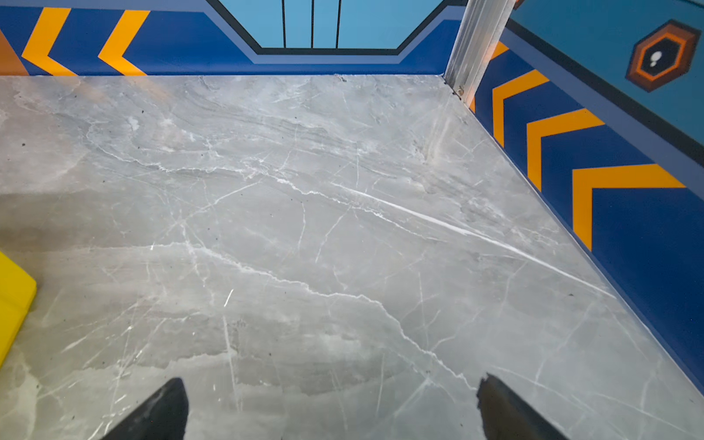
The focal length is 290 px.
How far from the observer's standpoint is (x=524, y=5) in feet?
1.22

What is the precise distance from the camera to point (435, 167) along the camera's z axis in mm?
300

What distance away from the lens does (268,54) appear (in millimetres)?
400

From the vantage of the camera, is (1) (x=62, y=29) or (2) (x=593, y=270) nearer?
(2) (x=593, y=270)

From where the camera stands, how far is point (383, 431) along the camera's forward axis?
0.15 meters

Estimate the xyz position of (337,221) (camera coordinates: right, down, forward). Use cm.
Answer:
(-1.3, 0.1, 23.9)

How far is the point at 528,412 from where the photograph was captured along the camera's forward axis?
7.7 cm

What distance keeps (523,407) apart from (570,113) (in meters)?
0.34

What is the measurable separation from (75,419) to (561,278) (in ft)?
1.04

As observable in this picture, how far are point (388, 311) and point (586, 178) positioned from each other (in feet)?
0.86

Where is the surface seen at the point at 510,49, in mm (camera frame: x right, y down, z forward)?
(203, -205, 395)

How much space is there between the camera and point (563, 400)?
0.581ft

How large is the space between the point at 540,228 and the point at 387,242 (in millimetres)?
139

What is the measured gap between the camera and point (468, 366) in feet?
0.60

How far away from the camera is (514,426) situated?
7.8 centimetres

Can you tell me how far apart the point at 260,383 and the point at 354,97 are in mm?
312

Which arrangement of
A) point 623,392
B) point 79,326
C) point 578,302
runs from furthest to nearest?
point 578,302 > point 623,392 > point 79,326

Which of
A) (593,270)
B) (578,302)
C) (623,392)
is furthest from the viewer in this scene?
(593,270)

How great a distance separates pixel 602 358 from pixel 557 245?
0.09 meters

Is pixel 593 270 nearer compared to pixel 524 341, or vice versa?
pixel 524 341

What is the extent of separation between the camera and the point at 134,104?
30.5 cm

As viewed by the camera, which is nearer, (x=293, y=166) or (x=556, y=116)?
(x=293, y=166)

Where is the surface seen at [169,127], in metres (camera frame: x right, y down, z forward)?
(-0.185, -0.087, 0.287)
